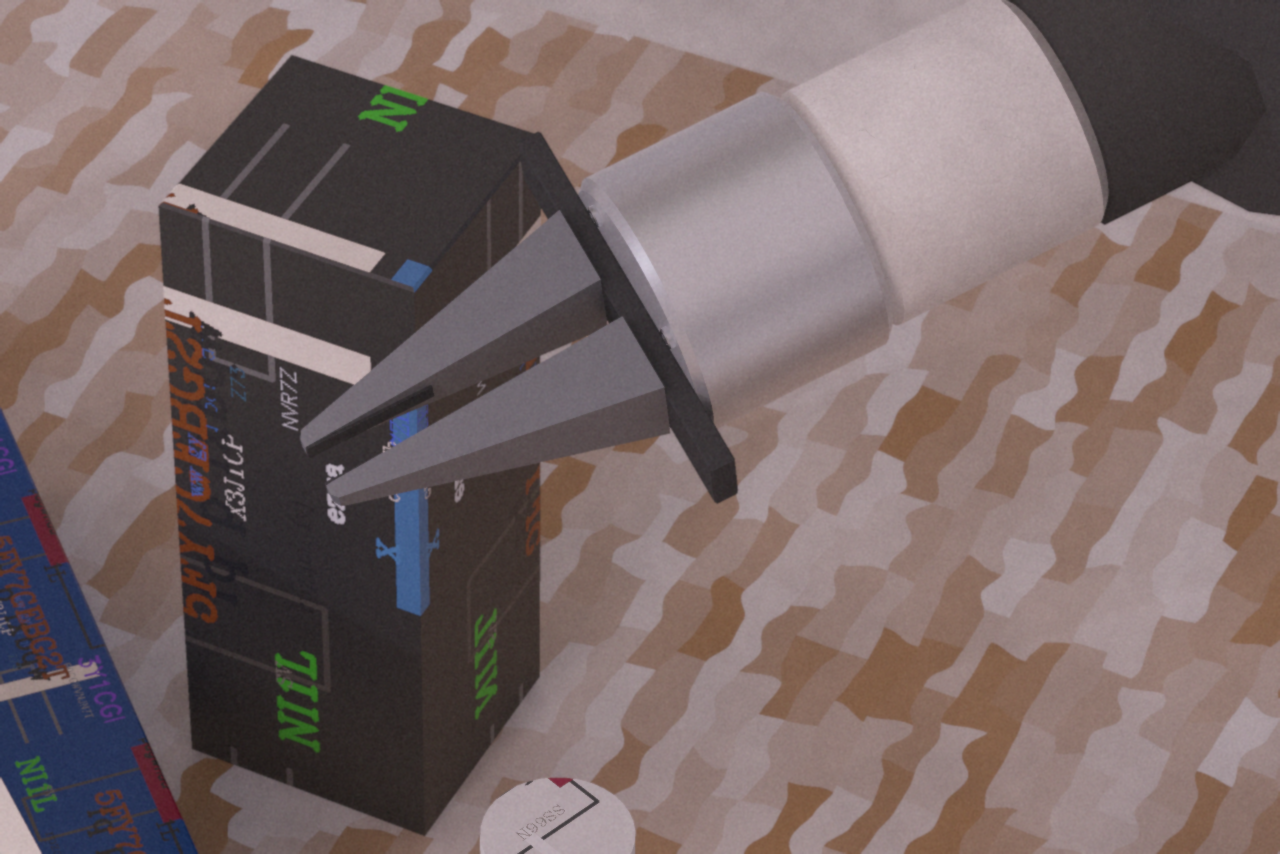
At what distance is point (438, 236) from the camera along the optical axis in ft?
4.005

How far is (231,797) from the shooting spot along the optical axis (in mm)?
1340

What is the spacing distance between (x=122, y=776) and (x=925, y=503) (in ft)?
0.827

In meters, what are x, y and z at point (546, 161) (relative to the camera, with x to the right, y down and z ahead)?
(-0.021, -0.059, 1.170)

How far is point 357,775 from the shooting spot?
4.352 ft

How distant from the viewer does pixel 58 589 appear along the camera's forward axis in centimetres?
134.0

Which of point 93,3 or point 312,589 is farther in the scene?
point 93,3

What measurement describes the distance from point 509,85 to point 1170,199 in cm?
19.8

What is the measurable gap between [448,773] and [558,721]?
1.68 inches

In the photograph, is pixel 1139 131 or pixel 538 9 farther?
pixel 538 9

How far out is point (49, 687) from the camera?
1.314m

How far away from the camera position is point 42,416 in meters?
1.445

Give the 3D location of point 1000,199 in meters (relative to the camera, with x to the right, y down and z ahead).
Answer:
(0.079, -0.050, 1.150)

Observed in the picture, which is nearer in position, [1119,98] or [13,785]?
[1119,98]

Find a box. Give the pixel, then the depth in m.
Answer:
(261, 341), 1.241 m

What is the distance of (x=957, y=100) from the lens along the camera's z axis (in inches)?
45.19

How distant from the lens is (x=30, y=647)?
52.13 inches

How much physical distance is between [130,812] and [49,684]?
49 mm
